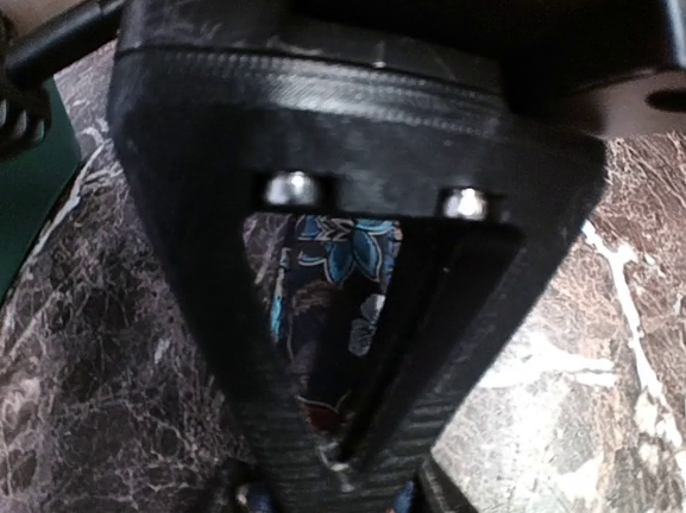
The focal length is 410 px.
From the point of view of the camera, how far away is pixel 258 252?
0.137m

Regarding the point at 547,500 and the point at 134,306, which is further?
the point at 134,306

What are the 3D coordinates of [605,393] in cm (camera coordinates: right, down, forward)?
(8.5, 4.3, 10.7)

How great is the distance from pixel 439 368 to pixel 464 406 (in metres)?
0.061

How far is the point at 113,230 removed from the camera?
0.467 ft

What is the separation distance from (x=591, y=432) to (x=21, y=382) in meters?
0.186

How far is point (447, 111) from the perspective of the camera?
0.041m

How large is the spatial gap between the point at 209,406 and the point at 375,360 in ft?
0.204

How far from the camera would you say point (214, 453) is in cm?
9.9

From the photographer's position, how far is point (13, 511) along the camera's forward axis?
0.080 meters

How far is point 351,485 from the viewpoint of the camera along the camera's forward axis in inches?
2.42

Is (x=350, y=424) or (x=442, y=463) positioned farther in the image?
(x=442, y=463)

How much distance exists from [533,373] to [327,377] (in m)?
0.064

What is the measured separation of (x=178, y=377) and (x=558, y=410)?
4.49 inches

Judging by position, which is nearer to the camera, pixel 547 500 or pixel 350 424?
pixel 350 424

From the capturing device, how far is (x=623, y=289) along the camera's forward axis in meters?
0.129

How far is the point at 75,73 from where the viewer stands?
0.736ft

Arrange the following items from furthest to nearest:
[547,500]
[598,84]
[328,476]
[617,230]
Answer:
1. [617,230]
2. [547,500]
3. [328,476]
4. [598,84]

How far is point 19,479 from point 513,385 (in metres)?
0.157

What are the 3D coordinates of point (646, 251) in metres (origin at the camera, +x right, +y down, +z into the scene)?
(0.128, -0.002, 0.139)

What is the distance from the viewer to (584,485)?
0.092 m

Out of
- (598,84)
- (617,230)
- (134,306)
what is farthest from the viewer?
(617,230)

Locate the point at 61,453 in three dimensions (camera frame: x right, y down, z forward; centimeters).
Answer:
(-8.5, 6.0, 9.3)
